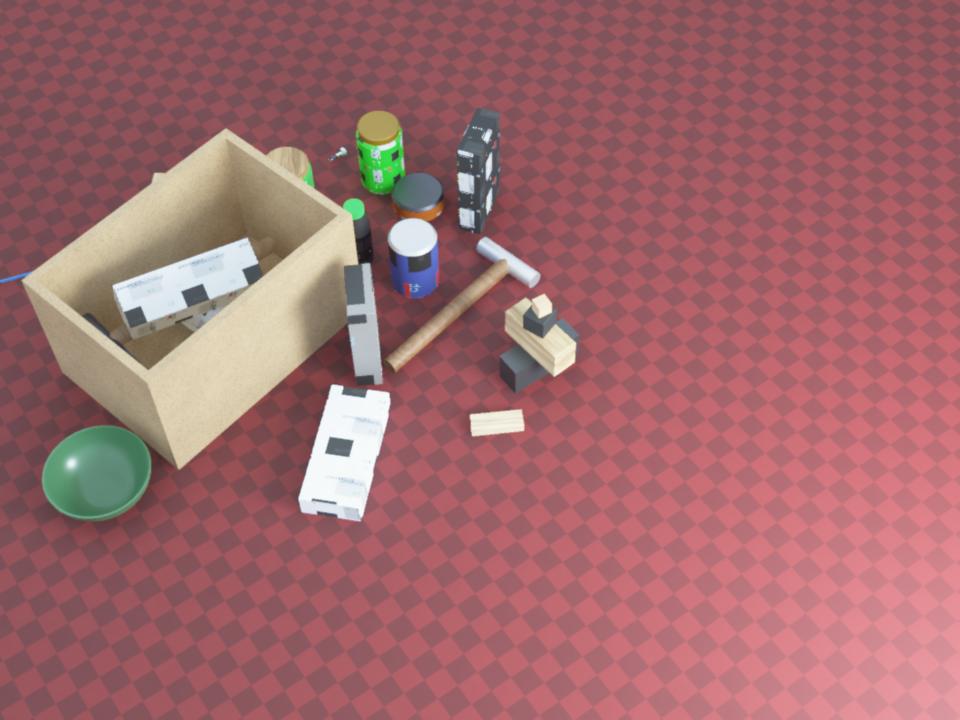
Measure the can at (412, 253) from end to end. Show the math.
Physical size ≈ 12.2 cm
Opposite edges: (411, 219), (415, 297)
Apparent size = √((415 − 411)² + (297 − 219)²) = 78 px
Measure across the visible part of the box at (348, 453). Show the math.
Physical size ≈ 8.9 cm
Opposite edges: (315, 444), (375, 460)
Apparent size = √((375 − 315)² + (460 − 444)²) = 62 px
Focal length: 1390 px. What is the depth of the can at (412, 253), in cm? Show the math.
Depth = focal length × physical size / apparent size = 1390 × 12.2 / 78 = 217.4 cm
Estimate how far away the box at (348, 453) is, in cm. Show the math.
Depth = focal length × physical size / apparent size = 1390 × 8.9 / 62 = 199.5 cm
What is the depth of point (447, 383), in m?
2.057
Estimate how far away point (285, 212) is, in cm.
207.3
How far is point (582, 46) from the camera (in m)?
2.476
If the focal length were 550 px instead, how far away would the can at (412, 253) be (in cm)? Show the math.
Depth = focal length × physical size / apparent size = 550 × 12.2 / 78 = 86.0 cm
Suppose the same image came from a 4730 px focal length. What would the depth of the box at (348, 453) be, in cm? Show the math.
Depth = focal length × physical size / apparent size = 4730 × 8.9 / 62 = 679.0 cm
